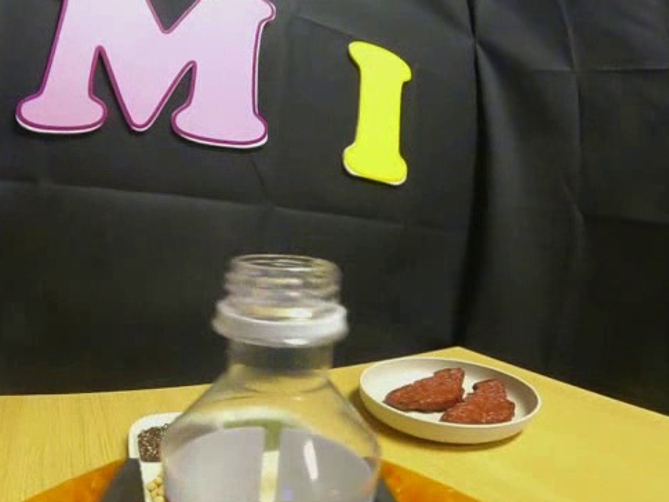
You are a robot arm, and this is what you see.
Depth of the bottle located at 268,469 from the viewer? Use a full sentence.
As far as I can tell, the bottle located at 268,469 is 9.6 centimeters from the camera.
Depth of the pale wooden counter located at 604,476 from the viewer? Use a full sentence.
As far as I can tell, the pale wooden counter located at 604,476 is 30.5 centimeters from the camera.
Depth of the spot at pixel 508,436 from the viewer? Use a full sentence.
As far as I can tell, the spot at pixel 508,436 is 36.9 centimeters from the camera.
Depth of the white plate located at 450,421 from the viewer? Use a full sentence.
As far as I can tell, the white plate located at 450,421 is 38.3 centimeters from the camera.
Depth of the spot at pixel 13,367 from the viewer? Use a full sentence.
As far as I can tell, the spot at pixel 13,367 is 39.6 centimeters from the camera.
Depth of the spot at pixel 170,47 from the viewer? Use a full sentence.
As far as I can tell, the spot at pixel 170,47 is 50.5 centimeters from the camera.
